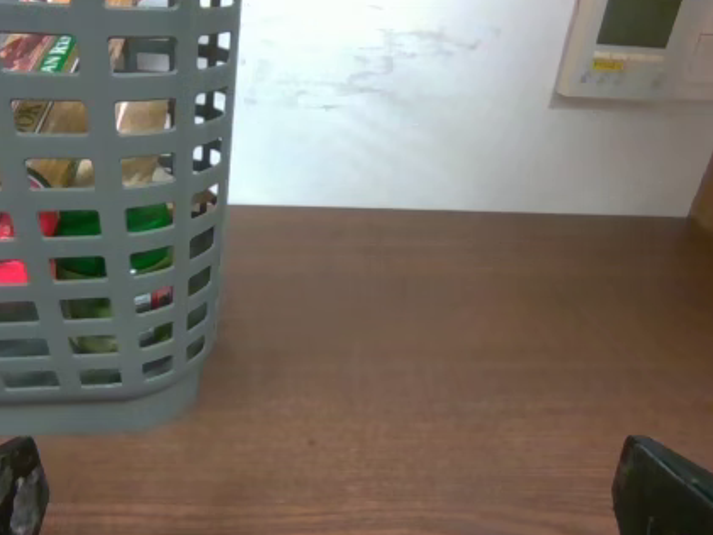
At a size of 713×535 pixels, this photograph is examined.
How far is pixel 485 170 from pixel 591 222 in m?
0.149

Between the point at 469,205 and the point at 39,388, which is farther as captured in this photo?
the point at 469,205

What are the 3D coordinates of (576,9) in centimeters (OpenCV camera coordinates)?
(22.0, -25.9, 55.4)

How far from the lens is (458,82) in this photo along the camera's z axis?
0.579 metres

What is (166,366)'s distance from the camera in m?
0.299

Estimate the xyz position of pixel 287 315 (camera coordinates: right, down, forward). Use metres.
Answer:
(-0.055, 0.038, 0.433)

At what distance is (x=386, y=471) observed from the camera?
311mm

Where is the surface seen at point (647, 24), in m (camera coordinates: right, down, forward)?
(0.298, -0.249, 0.568)

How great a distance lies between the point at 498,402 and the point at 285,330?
160 mm

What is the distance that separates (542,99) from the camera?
60.1cm

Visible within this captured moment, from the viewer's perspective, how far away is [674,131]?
641mm

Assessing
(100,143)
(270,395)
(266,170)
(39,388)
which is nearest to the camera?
(100,143)

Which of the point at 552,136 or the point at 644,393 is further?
the point at 552,136

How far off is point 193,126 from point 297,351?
208mm

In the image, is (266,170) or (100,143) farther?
(266,170)

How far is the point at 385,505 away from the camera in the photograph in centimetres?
29.0

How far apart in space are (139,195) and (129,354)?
0.302 ft

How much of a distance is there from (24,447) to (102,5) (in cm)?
15.7

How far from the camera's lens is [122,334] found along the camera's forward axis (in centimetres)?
26.5

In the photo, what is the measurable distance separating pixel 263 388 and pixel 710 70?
585 millimetres

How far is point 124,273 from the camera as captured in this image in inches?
9.62

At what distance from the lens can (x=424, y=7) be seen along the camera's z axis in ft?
1.766

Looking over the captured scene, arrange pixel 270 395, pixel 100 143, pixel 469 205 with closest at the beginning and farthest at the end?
pixel 100 143, pixel 270 395, pixel 469 205
